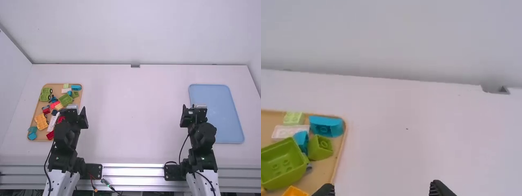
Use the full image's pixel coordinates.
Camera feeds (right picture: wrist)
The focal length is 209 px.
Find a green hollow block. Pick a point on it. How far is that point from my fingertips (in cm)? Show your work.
Where the fingertips would meet: at (382, 192), depth ~ 9.5 cm
Green hollow block: at (280, 164), depth ~ 32.7 cm
Forward = object depth - fingertip depth = 32.7 - 9.5 = 23.2 cm
Right of the fingertips ~ -16.0 cm
Down from the fingertips ~ 3.9 cm
Total distance = sqrt(forward**2 + right**2 + down**2) = sqrt(23.2**2 + (-16.0)**2 + 3.9**2) = 28.5 cm
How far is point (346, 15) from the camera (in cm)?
47.7
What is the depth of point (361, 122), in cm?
42.9
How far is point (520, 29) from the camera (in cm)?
46.6
